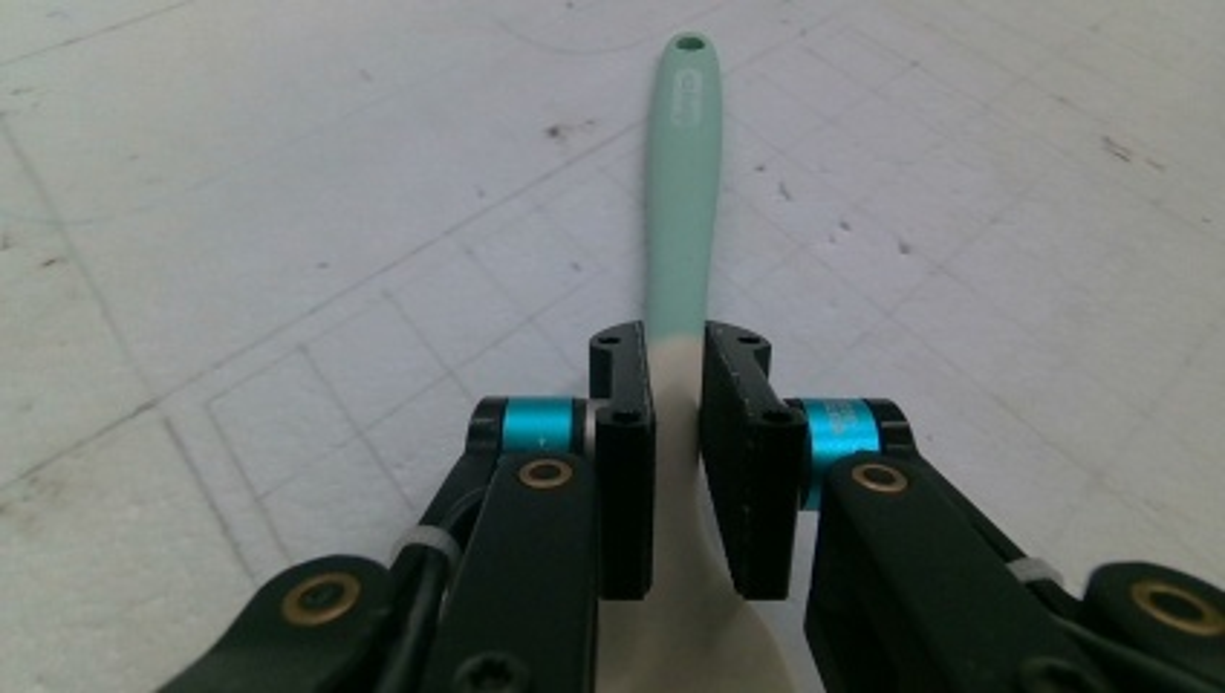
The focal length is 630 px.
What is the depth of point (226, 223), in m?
0.14
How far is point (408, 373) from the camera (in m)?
0.12
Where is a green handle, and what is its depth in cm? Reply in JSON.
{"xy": [686, 108], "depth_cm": 15.5}
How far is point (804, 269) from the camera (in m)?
0.14
